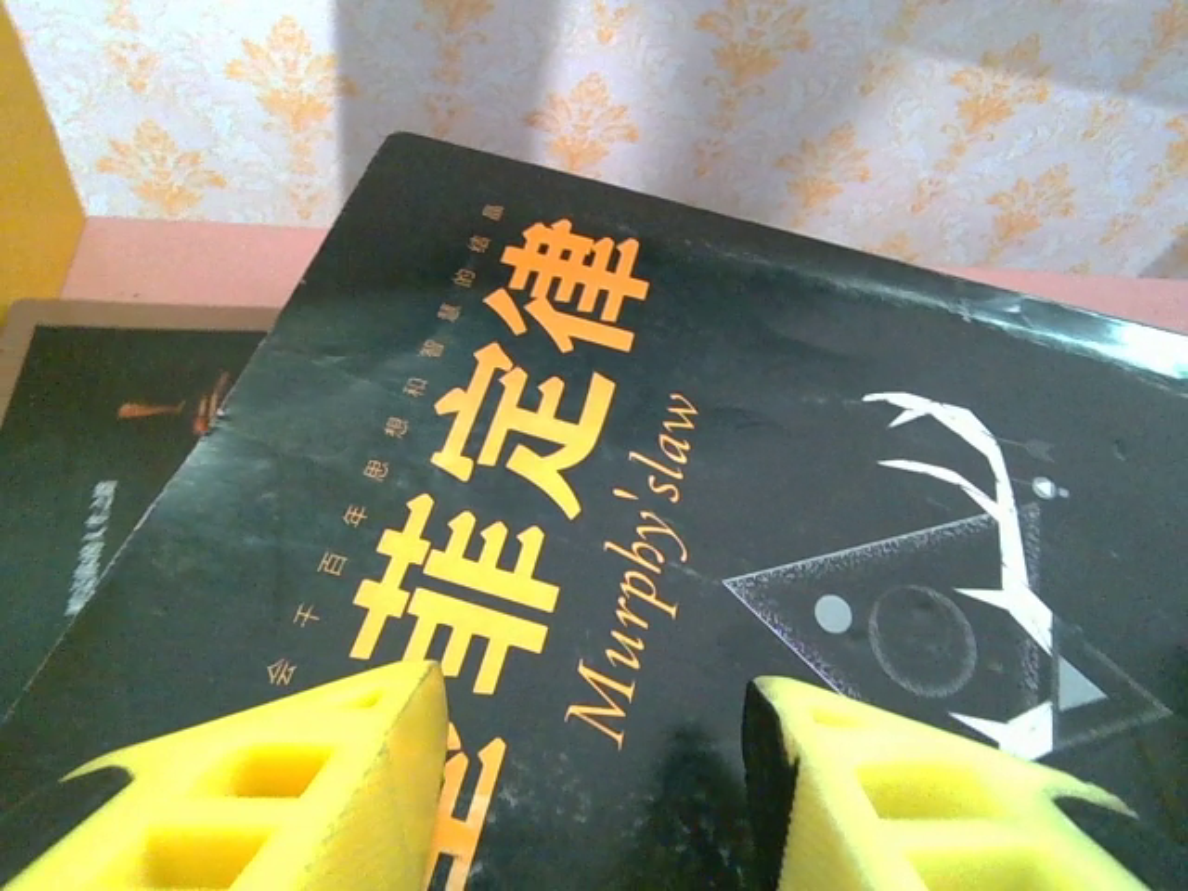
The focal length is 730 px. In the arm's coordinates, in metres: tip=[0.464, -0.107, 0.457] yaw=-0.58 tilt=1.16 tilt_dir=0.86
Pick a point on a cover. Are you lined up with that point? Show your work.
Cover: pixel (617, 453)
Spot straight below the gripper: (574, 742)
Offset right in the picture ≈ 0.004 m
Offset up in the picture ≈ 0.045 m
Picture right, in the arm's axes = (cos(yaw), sin(yaw)) = (cos(-0.58), sin(-0.58)) = (0.836, -0.548)
Picture up, in the arm's axes = (-sin(yaw), cos(yaw)) = (0.548, 0.836)
Move = offset right · picture right + offset up · picture up = 0.004 · (0.836, -0.548) + 0.045 · (0.548, 0.836) = (0.028, 0.035) m
Target = tip + move = (0.464, -0.107) + (0.028, 0.035) = (0.492, -0.072) m
Length of the move = √(0.028² + 0.035²) = 0.045 m
Lined up (within 0.02 m)? 0.045 ≥ 0.02, so no
